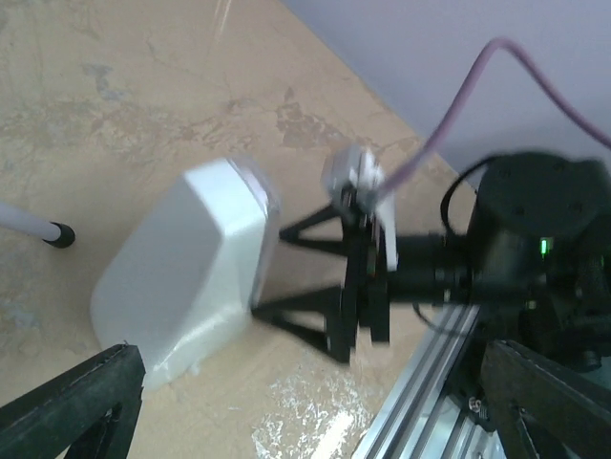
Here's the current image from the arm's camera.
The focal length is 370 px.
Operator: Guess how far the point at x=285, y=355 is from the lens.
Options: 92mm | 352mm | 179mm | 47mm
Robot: 352mm
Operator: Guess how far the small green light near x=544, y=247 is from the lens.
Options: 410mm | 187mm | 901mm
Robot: 187mm
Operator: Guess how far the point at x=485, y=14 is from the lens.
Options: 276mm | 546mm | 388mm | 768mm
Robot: 546mm
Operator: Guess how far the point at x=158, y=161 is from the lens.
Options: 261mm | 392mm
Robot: 392mm
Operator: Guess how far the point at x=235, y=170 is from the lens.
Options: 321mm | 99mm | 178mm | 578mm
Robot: 178mm
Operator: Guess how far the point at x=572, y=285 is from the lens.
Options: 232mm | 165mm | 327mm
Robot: 232mm
